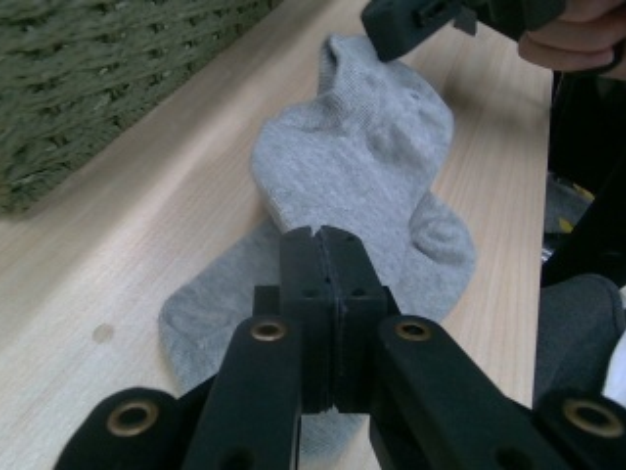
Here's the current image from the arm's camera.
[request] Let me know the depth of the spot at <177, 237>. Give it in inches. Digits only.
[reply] 6.2
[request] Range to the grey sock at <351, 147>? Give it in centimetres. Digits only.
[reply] 15.2
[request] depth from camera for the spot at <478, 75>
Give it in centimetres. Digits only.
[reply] 32.4
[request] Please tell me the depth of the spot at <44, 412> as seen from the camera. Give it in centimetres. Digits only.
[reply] 11.2
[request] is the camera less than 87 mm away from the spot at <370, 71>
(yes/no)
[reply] No.
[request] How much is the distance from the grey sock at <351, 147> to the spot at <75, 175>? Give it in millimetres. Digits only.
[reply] 106
